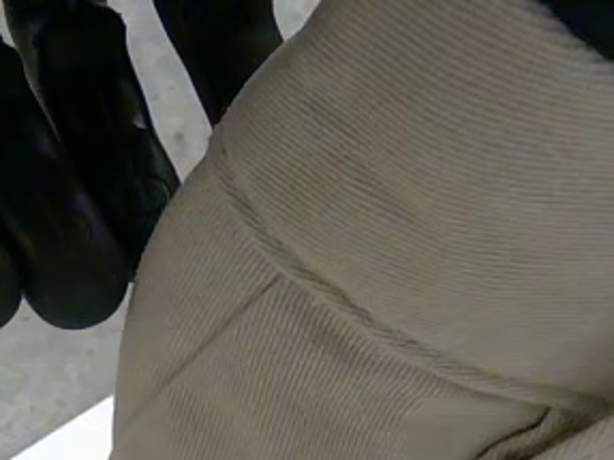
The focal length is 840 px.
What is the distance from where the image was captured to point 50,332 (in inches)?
24.67

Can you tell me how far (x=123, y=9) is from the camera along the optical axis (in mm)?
662

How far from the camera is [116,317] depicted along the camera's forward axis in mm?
656

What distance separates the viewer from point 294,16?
0.743 metres

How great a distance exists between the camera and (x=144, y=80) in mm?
673
